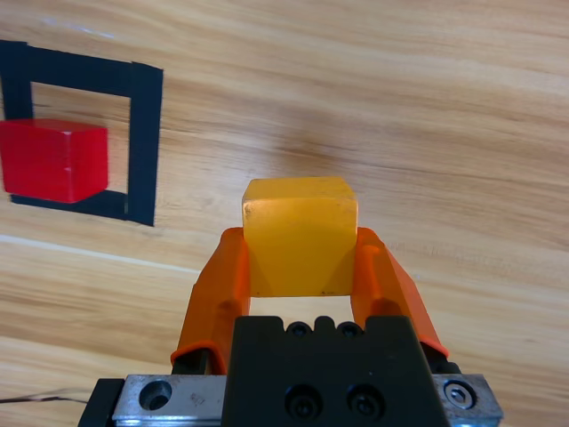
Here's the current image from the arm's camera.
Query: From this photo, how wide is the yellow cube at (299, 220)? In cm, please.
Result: ~4.0 centimetres.
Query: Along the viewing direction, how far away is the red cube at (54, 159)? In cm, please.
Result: ~18.7 centimetres.
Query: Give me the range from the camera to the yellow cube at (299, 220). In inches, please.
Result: ~4.9 inches.
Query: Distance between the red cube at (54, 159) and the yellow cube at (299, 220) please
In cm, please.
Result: ~14.8 centimetres.
